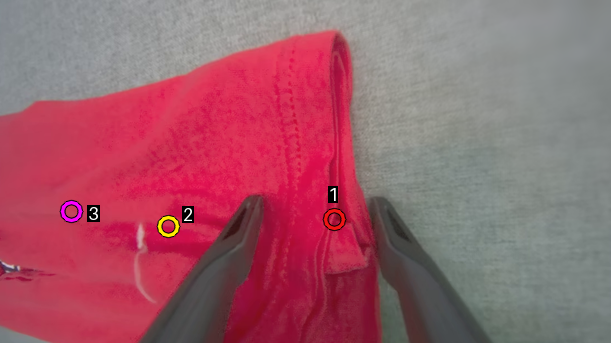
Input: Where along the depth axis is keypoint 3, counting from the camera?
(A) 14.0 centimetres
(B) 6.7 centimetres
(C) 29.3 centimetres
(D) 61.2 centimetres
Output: (A)
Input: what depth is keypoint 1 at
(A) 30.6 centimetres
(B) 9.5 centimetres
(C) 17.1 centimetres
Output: (B)
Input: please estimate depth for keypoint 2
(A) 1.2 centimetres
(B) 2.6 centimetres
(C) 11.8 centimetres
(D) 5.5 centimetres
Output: (C)
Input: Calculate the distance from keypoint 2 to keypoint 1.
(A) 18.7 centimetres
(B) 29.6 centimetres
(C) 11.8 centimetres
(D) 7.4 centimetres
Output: (D)
